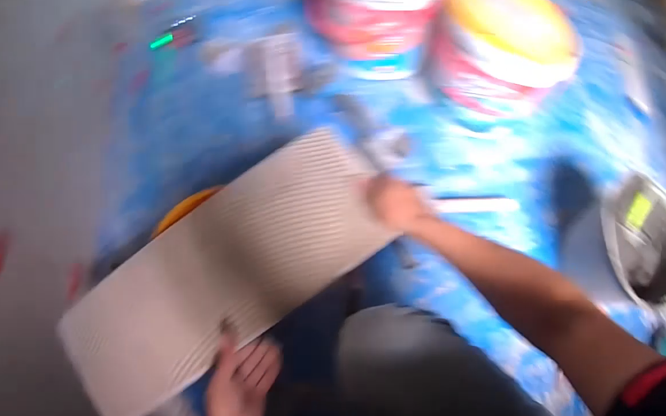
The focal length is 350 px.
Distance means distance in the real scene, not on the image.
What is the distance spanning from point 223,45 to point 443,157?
2.212ft

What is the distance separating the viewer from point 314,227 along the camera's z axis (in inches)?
20.41

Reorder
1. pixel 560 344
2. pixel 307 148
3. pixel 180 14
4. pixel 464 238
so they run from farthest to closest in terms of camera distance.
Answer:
pixel 180 14
pixel 307 148
pixel 464 238
pixel 560 344

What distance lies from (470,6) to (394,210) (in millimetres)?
484

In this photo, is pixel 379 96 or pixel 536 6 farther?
pixel 379 96

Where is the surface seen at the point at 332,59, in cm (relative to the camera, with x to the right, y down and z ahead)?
(-0.4, -42.0, 94.2)

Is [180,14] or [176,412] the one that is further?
[180,14]

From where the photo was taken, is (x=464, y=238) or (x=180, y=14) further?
(x=180, y=14)

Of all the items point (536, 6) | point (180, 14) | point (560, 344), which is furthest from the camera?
point (180, 14)

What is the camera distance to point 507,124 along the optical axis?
33.62 inches

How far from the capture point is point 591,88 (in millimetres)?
979

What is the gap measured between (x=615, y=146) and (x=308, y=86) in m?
1.099

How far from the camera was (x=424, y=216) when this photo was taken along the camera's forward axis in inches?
17.16

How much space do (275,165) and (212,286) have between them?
203mm

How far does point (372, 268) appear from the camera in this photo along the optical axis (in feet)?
2.416

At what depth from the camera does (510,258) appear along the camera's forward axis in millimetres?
364

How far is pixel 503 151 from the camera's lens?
2.811 ft

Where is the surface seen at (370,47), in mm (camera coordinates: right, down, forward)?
(96, -419, 852)

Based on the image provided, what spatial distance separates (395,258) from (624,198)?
554 millimetres

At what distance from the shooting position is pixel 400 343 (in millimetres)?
347

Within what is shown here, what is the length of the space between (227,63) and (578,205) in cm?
104.7

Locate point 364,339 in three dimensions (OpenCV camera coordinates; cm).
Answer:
(3.3, 13.9, 35.6)

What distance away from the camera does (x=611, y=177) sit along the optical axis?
0.909 metres
